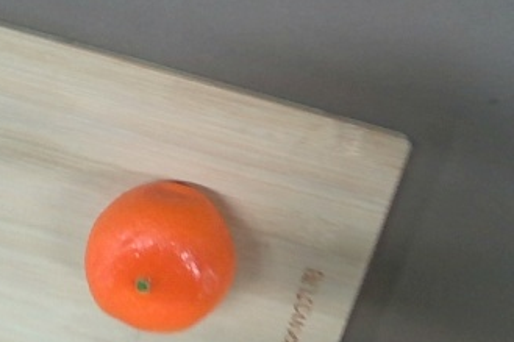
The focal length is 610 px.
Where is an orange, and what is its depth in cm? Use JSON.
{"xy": [161, 250], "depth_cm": 28.5}
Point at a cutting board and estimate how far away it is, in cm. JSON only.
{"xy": [39, 128], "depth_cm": 32.6}
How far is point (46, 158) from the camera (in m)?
0.331
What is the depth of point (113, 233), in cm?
28.9
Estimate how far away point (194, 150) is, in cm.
32.3
